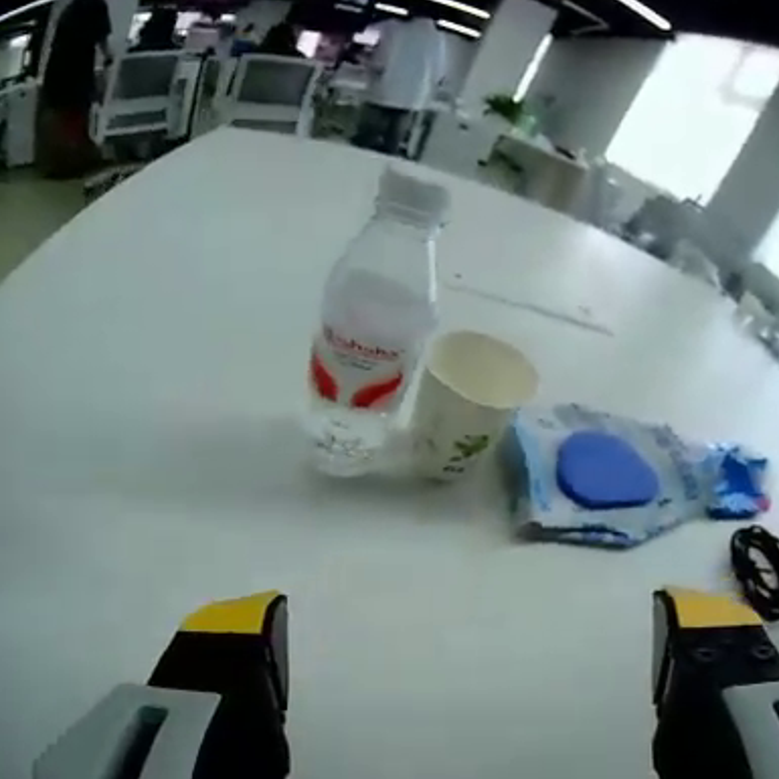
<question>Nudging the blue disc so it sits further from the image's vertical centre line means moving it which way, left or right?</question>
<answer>right</answer>
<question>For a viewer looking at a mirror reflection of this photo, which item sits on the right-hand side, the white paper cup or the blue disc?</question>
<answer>the white paper cup</answer>
